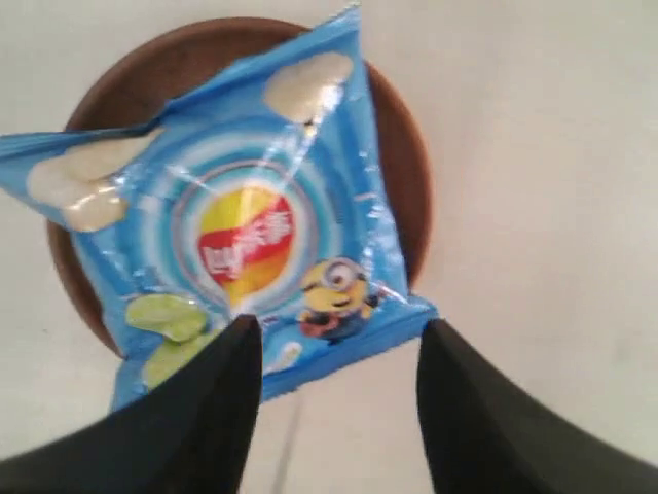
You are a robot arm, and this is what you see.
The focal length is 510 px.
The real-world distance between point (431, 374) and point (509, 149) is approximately 161mm.
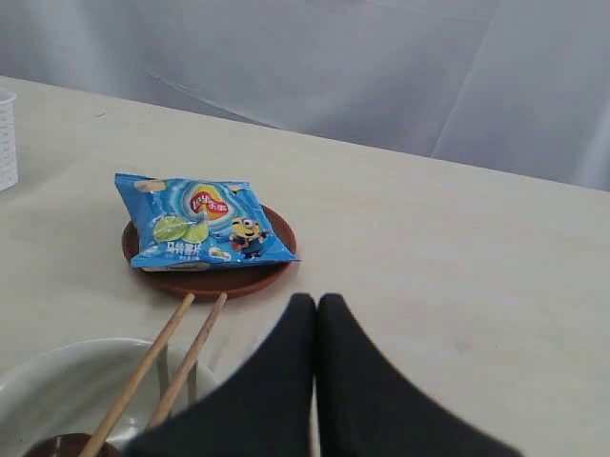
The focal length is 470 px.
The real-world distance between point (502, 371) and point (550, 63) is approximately 576mm.
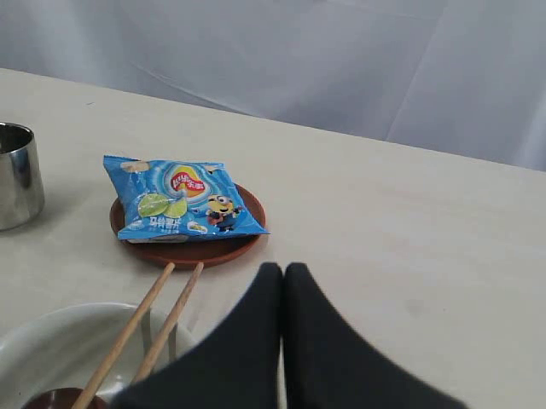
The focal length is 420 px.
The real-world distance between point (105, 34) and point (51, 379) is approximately 781mm.
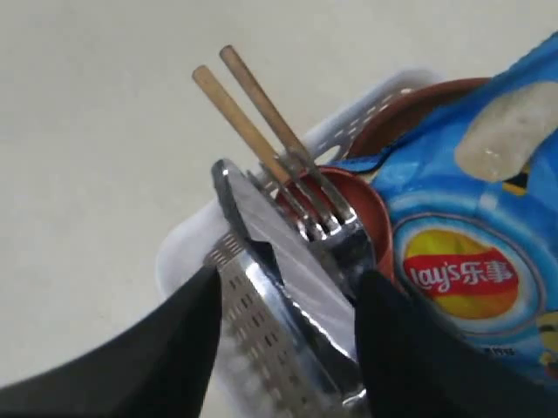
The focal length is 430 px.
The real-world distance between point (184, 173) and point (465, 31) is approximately 215mm.
